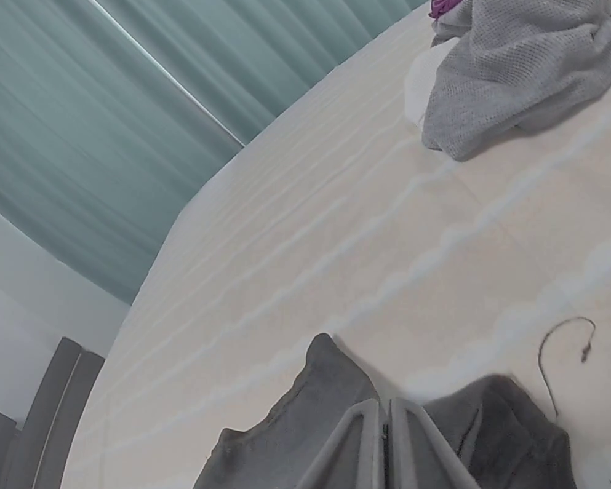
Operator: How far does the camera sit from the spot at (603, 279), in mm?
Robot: The spot at (603, 279) sits about 104mm away.
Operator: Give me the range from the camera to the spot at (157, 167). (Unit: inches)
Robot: About 66.2in.
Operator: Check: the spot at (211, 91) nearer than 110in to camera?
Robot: yes
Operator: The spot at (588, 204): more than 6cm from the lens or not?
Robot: yes
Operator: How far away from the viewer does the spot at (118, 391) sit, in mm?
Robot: 548mm or so.
